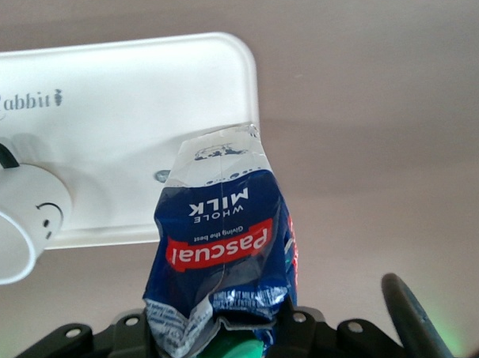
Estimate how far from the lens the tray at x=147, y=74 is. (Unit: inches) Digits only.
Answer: 11.4
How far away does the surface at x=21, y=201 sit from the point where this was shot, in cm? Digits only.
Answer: 28.9
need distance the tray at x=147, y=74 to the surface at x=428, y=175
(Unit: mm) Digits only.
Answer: 323
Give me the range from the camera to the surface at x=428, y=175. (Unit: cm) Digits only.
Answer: 34.7
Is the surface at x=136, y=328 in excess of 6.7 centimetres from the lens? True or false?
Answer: True.
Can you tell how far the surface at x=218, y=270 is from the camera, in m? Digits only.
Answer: 0.129
